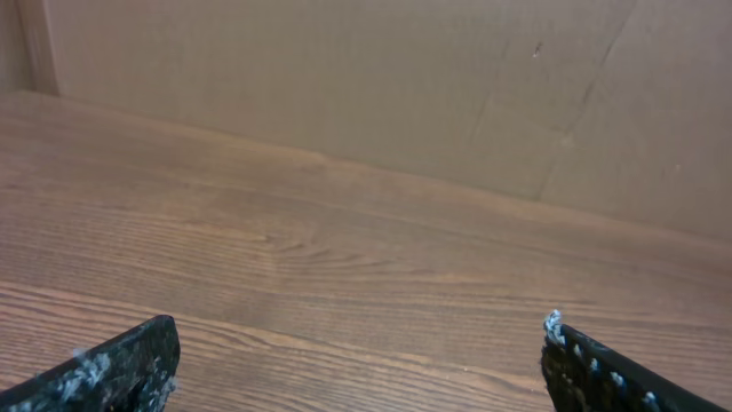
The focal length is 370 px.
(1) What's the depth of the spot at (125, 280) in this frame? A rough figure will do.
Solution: ~31 centimetres
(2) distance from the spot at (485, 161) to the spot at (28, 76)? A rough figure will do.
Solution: ~76 centimetres
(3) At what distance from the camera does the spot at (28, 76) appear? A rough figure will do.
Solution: ~60 centimetres
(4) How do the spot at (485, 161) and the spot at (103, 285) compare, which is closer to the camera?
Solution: The spot at (103, 285)
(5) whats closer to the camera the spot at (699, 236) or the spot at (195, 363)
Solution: The spot at (195, 363)
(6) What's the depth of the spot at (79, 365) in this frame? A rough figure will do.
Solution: ~7 centimetres
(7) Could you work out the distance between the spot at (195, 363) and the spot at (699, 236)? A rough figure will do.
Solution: ~82 centimetres
